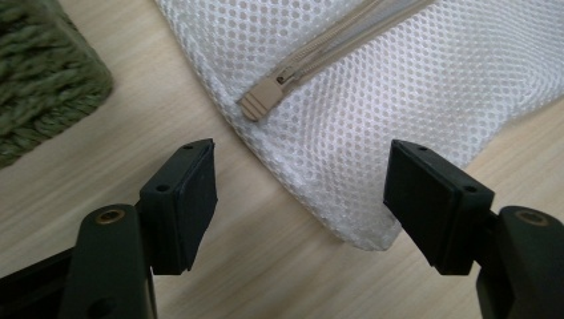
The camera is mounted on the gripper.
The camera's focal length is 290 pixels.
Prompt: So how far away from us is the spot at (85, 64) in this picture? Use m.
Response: It's roughly 0.089 m from the lens.

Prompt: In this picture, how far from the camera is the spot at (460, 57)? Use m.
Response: Estimated at 0.131 m.

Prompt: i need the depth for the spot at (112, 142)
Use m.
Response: 0.109 m or so.

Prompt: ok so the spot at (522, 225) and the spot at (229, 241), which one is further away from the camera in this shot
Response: The spot at (229, 241) is the more distant one.

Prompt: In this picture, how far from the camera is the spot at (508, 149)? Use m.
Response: The spot at (508, 149) sits about 0.137 m away.

